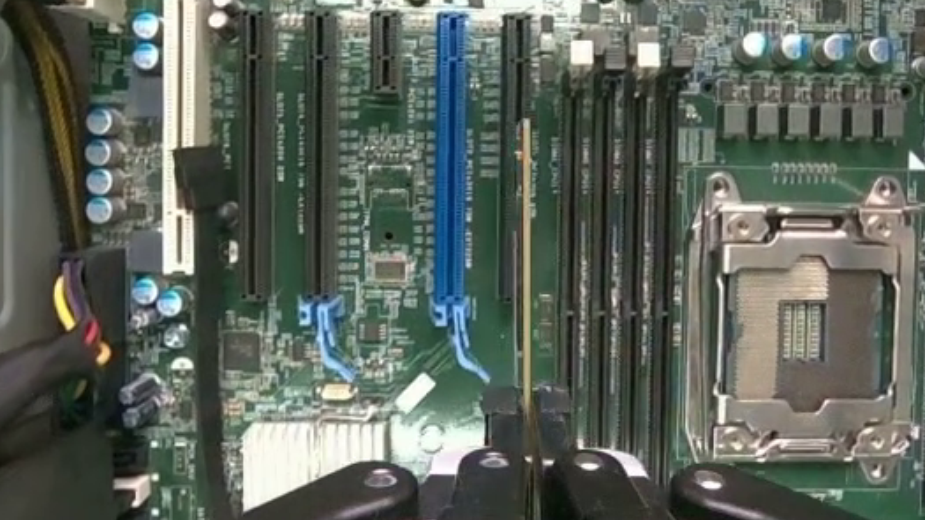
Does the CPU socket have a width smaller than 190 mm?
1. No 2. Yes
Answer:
2
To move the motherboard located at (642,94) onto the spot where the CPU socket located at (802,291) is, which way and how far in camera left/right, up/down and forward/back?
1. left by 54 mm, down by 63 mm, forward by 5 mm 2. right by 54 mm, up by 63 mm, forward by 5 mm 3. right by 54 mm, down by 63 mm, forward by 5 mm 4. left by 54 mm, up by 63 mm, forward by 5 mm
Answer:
3
